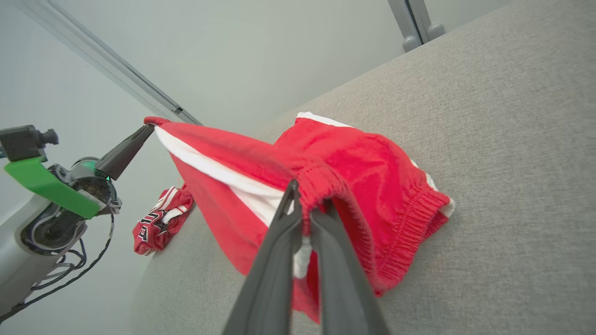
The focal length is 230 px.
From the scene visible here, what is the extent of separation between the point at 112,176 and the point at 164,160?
0.745 metres

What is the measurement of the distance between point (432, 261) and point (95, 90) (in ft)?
3.684

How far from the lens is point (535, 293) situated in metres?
0.121

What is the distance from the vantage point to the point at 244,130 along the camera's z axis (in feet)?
3.649

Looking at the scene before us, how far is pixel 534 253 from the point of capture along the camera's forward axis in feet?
0.425

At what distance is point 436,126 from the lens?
0.734ft

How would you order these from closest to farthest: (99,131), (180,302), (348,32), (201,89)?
1. (180,302)
2. (348,32)
3. (99,131)
4. (201,89)

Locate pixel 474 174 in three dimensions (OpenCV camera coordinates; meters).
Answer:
(0.137, 0.006, 0.176)

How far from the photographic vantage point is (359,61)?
28.87 inches

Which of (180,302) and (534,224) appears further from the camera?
(180,302)

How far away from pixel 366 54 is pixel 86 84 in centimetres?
98.6

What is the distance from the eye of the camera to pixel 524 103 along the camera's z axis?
0.182 meters

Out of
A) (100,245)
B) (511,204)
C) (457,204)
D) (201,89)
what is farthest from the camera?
(201,89)

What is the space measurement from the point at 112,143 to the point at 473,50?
105.3cm

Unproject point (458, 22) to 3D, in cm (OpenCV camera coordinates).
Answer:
(41.6, -37.6, 57.8)

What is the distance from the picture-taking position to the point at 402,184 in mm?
172

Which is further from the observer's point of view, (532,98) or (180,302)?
(180,302)

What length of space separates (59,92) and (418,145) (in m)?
1.084

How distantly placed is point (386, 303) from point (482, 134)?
0.158 metres

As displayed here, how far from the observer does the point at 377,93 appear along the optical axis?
32.6 centimetres

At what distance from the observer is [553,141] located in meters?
0.153

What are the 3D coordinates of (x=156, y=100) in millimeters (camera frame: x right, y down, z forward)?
(-639, -299, 1026)
